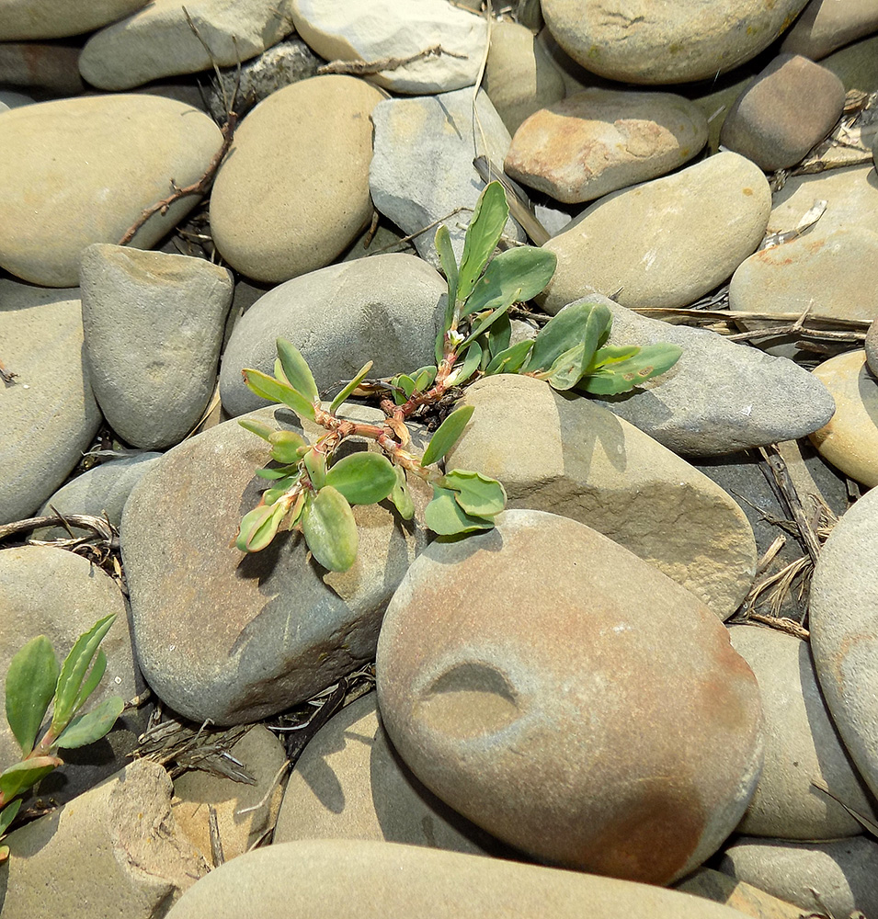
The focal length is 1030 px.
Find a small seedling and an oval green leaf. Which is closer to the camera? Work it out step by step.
Small seedling: at (416, 391), depth: about 20.9 cm
Oval green leaf: at (330, 529), depth: about 18.0 cm
Depths: 18.0 < 20.9
Closer to the camera: oval green leaf
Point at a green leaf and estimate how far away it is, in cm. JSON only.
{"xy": [482, 236], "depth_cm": 20.7}
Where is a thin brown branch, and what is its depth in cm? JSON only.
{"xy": [381, 63], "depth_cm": 24.9}
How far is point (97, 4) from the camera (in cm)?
24.1
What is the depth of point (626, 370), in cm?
19.6
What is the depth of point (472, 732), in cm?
16.7
